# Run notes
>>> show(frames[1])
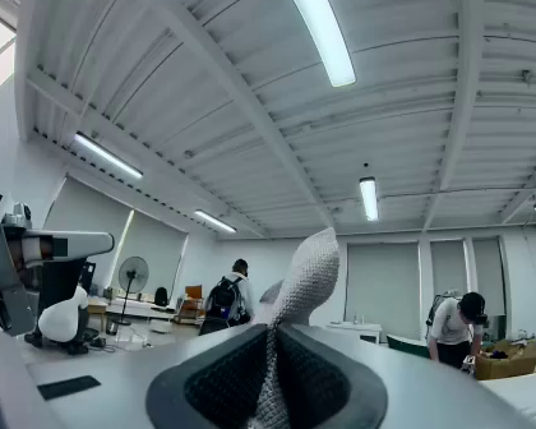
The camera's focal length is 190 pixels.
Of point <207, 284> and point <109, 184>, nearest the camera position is point <109, 184>.
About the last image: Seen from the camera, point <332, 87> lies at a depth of 5 feet.
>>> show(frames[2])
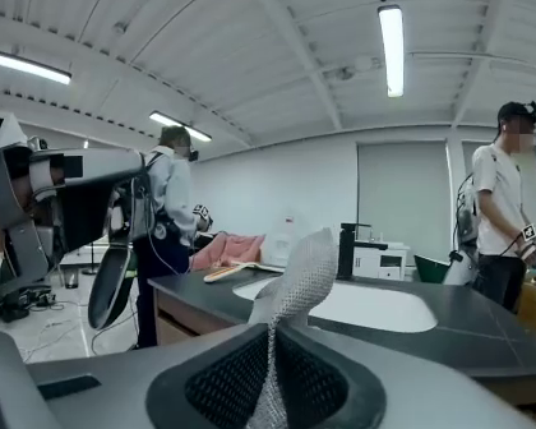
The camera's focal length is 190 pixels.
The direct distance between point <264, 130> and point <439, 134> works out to 10 feet.
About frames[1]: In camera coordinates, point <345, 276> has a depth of 13 feet.
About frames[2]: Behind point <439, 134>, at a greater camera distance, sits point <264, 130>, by 4 feet.
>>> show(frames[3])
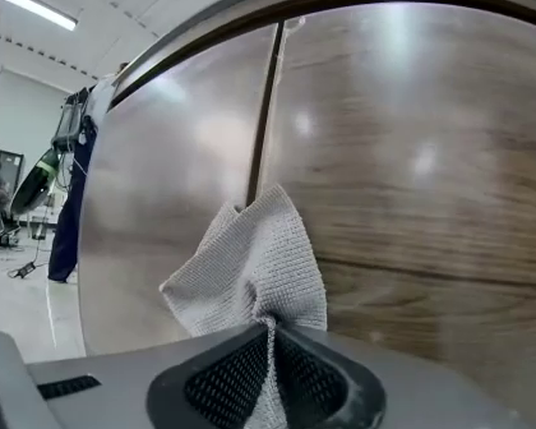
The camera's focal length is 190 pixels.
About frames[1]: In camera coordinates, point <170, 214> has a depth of 16 feet.
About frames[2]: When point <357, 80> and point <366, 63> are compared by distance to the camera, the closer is point <366, 63>.
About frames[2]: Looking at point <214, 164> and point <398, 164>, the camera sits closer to point <398, 164>.
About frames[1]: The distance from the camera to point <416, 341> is 7 feet.
